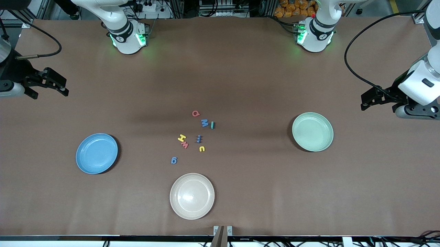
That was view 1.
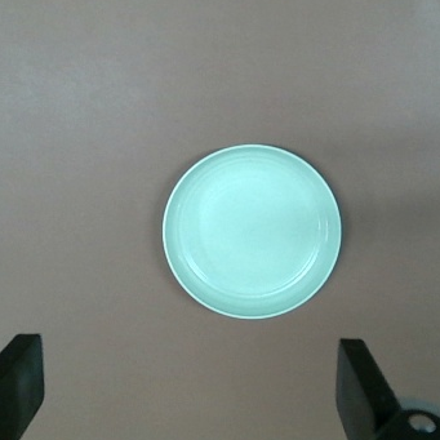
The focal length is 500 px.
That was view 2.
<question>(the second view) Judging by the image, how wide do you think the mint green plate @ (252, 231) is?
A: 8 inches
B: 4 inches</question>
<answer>A</answer>
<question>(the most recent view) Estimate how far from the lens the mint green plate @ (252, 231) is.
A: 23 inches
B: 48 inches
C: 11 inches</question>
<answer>A</answer>
